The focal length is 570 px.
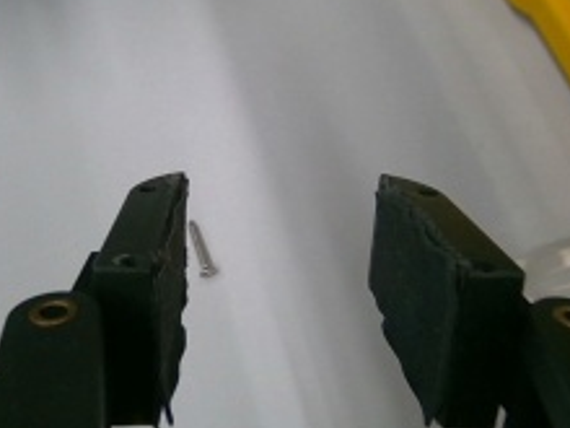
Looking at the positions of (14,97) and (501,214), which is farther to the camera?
(14,97)

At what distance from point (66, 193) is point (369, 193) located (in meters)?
0.130

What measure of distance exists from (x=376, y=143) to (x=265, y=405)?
113 mm

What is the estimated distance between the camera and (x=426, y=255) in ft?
0.275

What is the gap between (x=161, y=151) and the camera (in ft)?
0.798

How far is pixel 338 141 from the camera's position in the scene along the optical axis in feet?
0.789

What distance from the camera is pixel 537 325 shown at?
7.1 centimetres

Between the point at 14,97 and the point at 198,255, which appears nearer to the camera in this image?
the point at 198,255

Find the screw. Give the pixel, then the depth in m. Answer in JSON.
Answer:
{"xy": [200, 250], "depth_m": 0.228}

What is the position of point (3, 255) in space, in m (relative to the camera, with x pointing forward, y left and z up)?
(0.232, 0.121, -0.018)

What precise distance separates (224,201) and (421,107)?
3.63 inches

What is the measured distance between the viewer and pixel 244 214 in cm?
23.3

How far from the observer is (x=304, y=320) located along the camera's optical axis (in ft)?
0.720

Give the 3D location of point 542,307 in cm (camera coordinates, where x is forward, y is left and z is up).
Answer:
(7.4, -3.1, -1.1)

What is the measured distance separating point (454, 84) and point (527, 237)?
70 mm

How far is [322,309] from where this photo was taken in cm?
22.0

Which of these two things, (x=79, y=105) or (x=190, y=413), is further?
(x=79, y=105)

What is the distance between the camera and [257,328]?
0.219 metres
